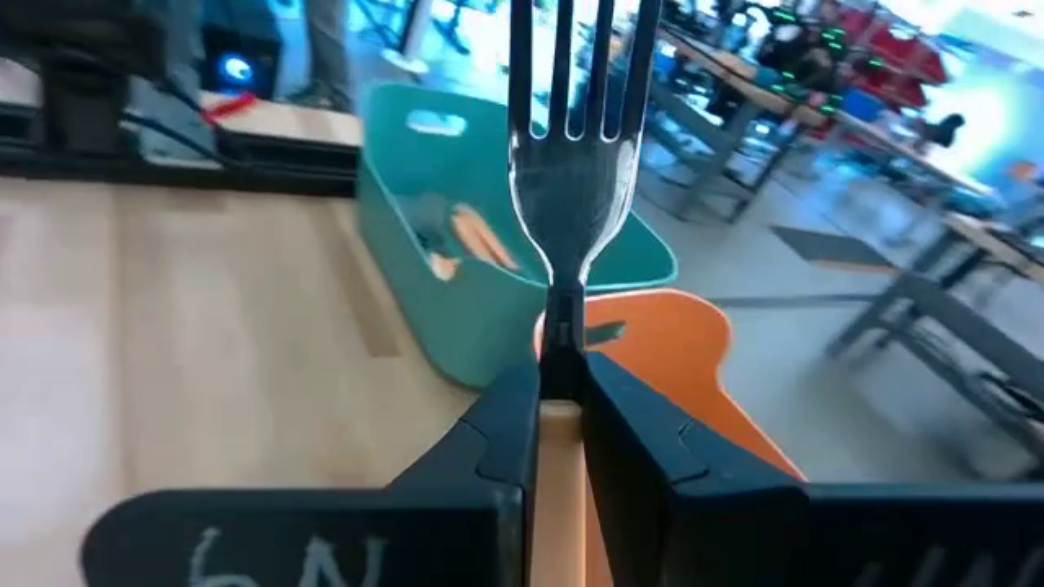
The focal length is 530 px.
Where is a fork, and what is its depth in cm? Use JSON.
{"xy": [571, 172], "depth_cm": 10.1}
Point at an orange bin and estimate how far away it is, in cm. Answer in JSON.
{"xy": [658, 328], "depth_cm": 37.4}
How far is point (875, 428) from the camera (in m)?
2.243
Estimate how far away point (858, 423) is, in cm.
221.4
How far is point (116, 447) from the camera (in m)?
0.266
